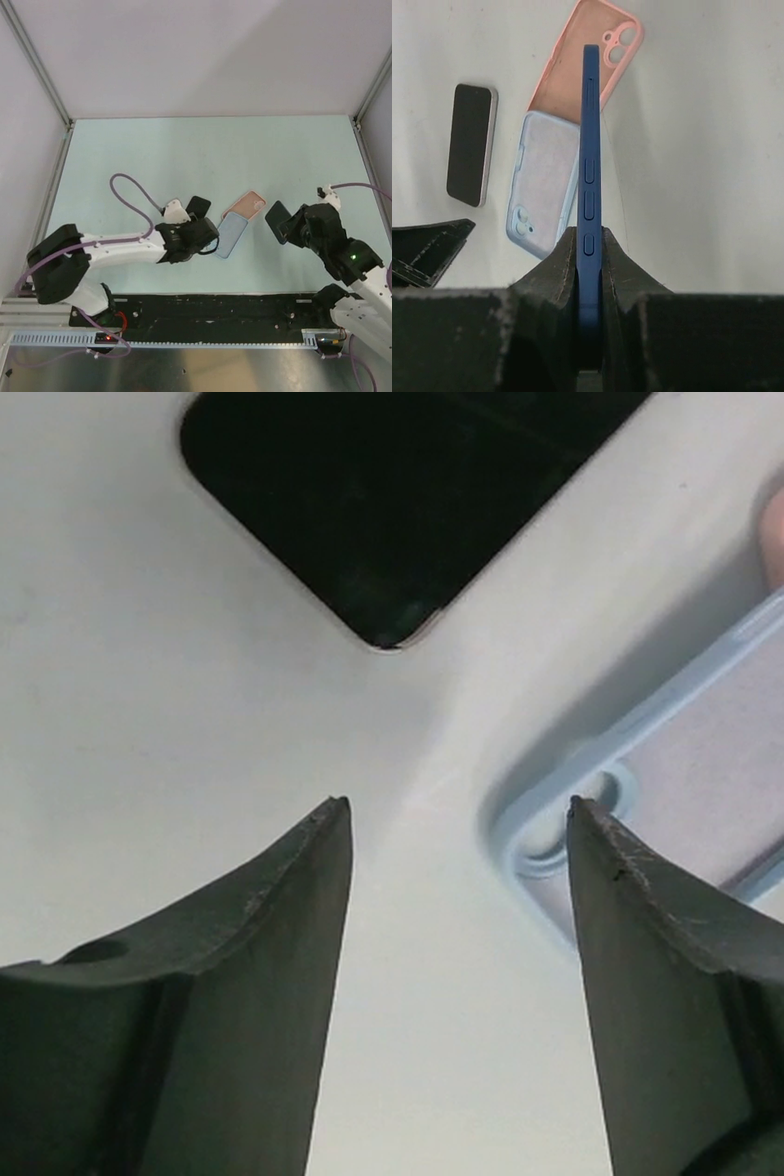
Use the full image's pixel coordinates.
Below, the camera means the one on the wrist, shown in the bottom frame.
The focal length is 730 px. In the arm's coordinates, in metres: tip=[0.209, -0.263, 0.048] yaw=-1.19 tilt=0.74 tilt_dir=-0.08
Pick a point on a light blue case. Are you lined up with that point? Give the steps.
Light blue case: pixel (759, 721)
Where the gripper would land if lowered straight down: (399, 771)
Gap right in the picture ≈ 0.116 m
Gap up in the picture ≈ 0.003 m
Picture right, in the arm's axes = (cos(yaw), sin(yaw)) = (cos(-1.19), sin(-1.19)) = (0.372, -0.928)
Picture up, in the arm's axes = (-sin(yaw), cos(yaw)) = (0.928, 0.372)
Move = gap right · picture right + gap up · picture up = 0.116 · (0.372, -0.928) + 0.003 · (0.928, 0.372) = (0.046, -0.107) m
Goal = tip + move = (0.209, -0.263) + (0.046, -0.107) = (0.255, -0.370) m
Length of the move = √(0.046² + (-0.107)²) = 0.116 m
Lined up (within 0.02 m)? 0.116 ≥ 0.02, so no
